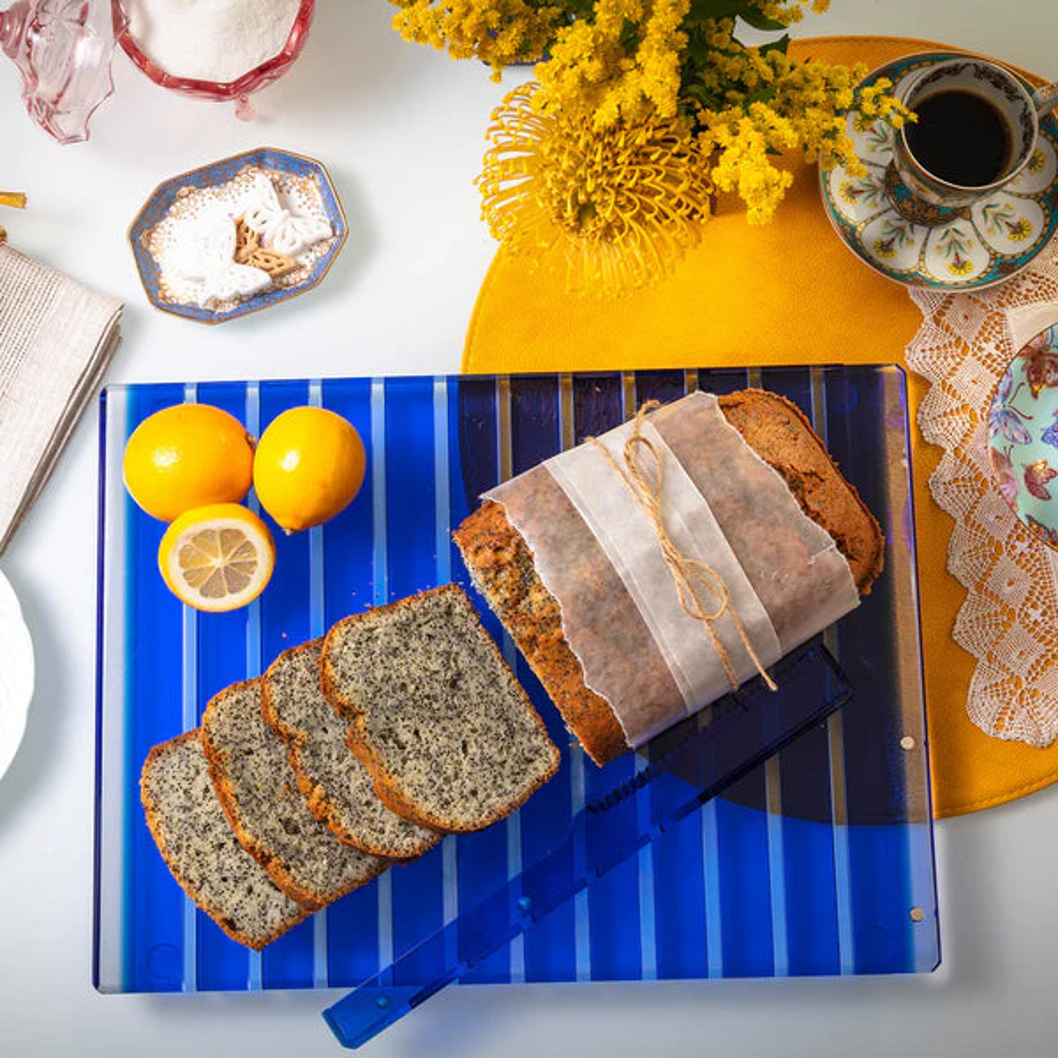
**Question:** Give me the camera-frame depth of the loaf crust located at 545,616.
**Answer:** ~668 mm

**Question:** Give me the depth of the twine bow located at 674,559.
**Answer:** ~661 mm

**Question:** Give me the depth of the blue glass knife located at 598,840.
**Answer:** ~706 mm

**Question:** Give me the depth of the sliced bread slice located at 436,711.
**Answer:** ~680 mm

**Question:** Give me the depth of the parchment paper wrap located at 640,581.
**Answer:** ~664 mm

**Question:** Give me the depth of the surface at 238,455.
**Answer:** ~685 mm

